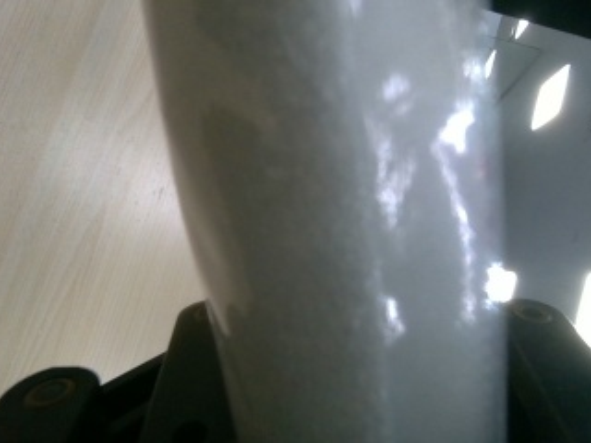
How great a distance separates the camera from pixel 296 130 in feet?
0.190

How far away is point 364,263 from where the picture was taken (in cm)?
6.0

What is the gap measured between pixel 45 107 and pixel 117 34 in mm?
70

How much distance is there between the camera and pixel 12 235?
20.8cm

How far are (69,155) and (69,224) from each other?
4.4 centimetres

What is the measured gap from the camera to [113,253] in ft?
1.018

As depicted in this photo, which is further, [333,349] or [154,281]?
[154,281]

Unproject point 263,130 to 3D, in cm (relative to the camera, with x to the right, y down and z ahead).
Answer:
(-0.5, -1.3, 5.9)

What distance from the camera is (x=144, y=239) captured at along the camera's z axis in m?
0.351

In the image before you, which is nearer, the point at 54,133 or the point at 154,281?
the point at 54,133

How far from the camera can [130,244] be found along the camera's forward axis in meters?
0.331

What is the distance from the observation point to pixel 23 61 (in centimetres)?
18.5

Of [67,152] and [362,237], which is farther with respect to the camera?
[67,152]

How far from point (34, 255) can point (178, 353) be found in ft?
0.653

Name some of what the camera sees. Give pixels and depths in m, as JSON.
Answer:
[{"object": "bag", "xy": [353, 222], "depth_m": 0.060}]

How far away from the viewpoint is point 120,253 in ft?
1.051

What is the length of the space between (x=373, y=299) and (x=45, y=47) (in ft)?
0.690

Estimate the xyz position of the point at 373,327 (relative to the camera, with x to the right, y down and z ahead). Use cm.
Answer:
(1.2, 1.6, 6.1)
